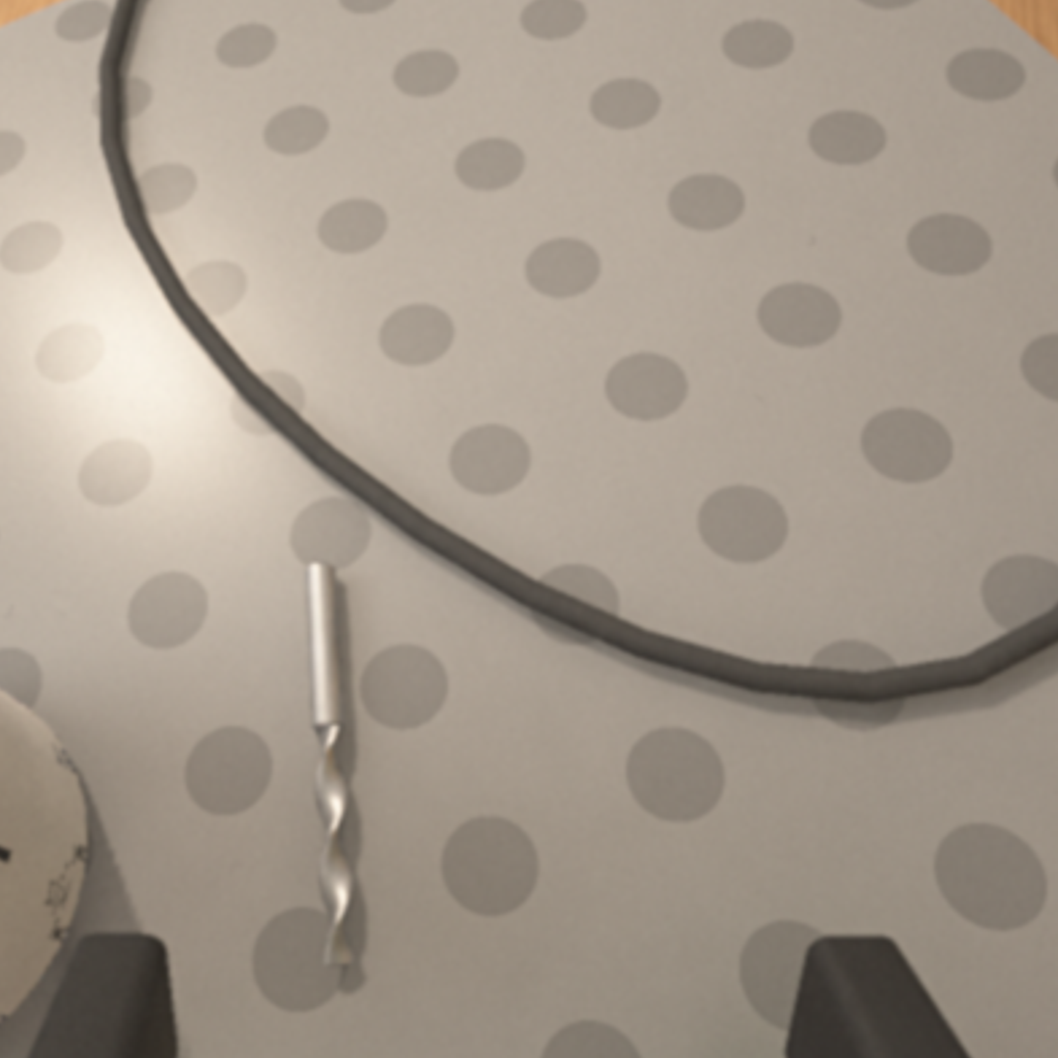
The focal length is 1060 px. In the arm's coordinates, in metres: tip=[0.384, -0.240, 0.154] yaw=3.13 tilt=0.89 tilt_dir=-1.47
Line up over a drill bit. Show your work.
Drill bit: at (330, 767)
Spot straight below the gripper: (511, 1021)
Gap right in the picture ~ -0.032 m
Gap up in the picture ~ 0.044 m
Picture right, in the arm's axes = (cos(yaw), sin(yaw)) = (cos(3.13), sin(3.13)) = (-1.000, 0.012)
Picture up, in the arm's axes = (-sin(yaw), cos(yaw)) = (-0.012, -1.000)
Move = gap right * picture right + gap up * picture up = -0.032 * (-1.000, 0.012) + 0.044 * (-0.012, -1.000) = (0.031, -0.044) m
Target = tip + move = (0.384, -0.240) + (0.031, -0.044) = (0.415, -0.284) m
Length of the move = sqrt(0.031**2 + (-0.044)**2) = 0.054 m
Already lined up (within 0.02 m)? 0.054 >= 0.02, so no
